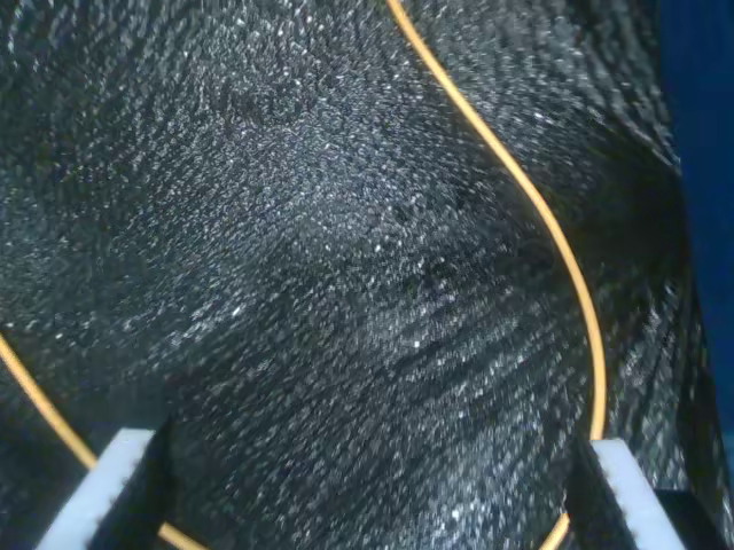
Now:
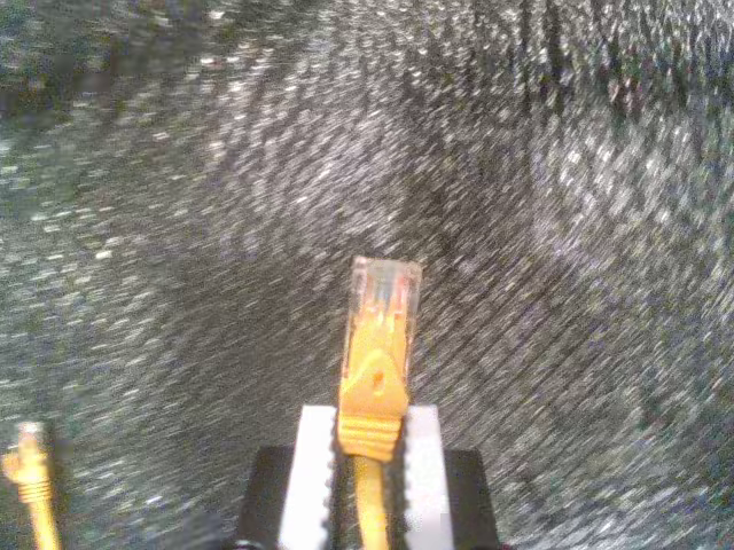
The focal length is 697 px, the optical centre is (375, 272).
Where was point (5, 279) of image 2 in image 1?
out of view
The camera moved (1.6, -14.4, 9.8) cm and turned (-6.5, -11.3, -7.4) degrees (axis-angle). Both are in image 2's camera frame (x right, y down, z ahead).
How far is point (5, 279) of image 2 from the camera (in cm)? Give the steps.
Same point in image 1: out of view, so can't triangulate
Estimated depth ≈ 34.3 cm
